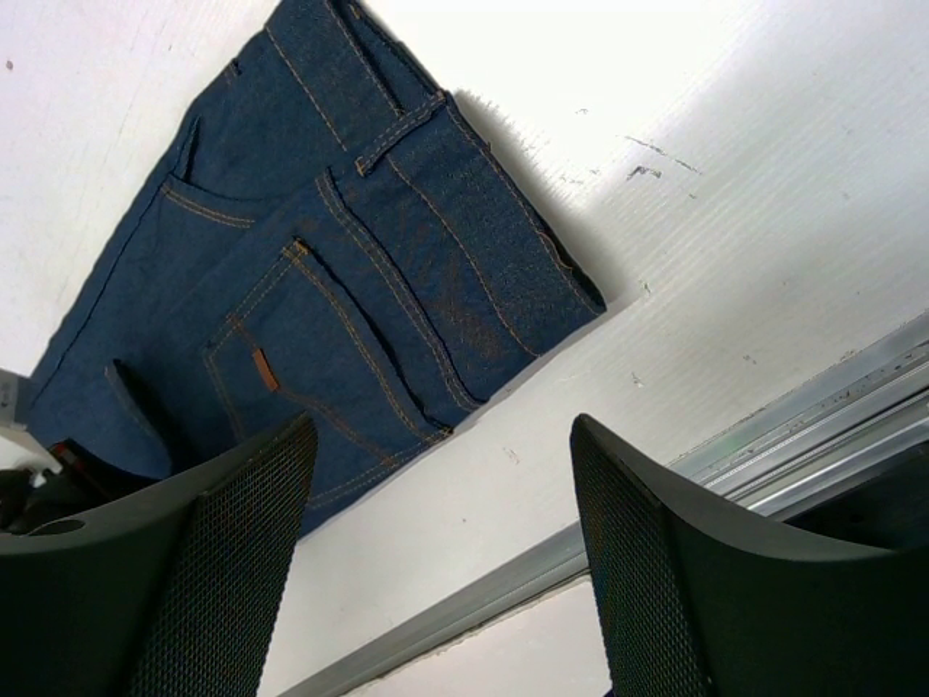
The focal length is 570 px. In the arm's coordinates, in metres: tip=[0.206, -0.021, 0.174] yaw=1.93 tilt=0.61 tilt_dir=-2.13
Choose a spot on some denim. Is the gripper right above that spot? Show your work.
Denim: at (327, 253)
Where the gripper would land: (570, 281)
Offset right in the picture: about -0.144 m
Offset up in the picture: about -0.003 m
Picture right, in the arm's axes = (cos(yaw), sin(yaw)) = (cos(1.93), sin(1.93)) = (-0.352, 0.936)
Picture up, in the arm's axes = (-sin(yaw), cos(yaw)) = (-0.936, -0.352)
Move = offset right * picture right + offset up * picture up = -0.144 * (-0.352, 0.936) + (-0.003) * (-0.936, -0.352) = (0.053, -0.134) m
New position = tip + move = (0.206, -0.021) + (0.053, -0.134) = (0.259, -0.155) m
Distance to move = sqrt(0.053^2 + (-0.134)^2) = 0.144 m
Lined up (within 0.02 m)? 0.144 >= 0.02, so no
